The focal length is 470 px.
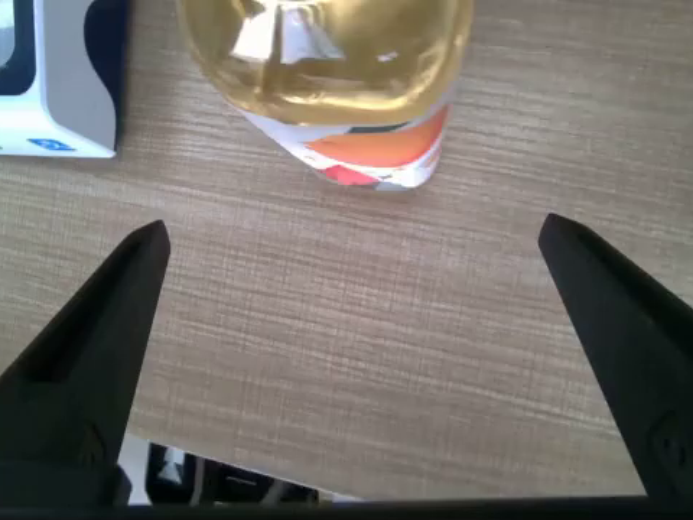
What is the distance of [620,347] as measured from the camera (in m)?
0.095

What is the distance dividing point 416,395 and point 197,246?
0.411 ft

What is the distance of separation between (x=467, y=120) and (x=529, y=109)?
2.8cm

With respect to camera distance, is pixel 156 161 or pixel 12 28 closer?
pixel 12 28

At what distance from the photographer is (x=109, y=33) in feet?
0.699

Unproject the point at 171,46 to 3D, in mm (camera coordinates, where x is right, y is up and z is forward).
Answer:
(-89, 109, 233)

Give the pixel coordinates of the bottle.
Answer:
[329,72]

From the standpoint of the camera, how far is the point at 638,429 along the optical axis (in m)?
0.090

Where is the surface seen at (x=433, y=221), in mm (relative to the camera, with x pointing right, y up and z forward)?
(39, 18, 218)

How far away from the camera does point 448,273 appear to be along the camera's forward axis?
0.218 metres

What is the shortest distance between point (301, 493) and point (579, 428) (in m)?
0.130

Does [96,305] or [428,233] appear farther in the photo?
[428,233]

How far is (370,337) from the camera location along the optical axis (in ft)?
0.719

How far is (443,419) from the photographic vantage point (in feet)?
0.714

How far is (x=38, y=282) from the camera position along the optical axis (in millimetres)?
232

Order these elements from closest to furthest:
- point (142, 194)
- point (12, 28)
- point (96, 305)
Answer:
1. point (96, 305)
2. point (12, 28)
3. point (142, 194)

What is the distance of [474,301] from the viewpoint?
217 millimetres

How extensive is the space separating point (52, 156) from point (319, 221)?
14.6 centimetres
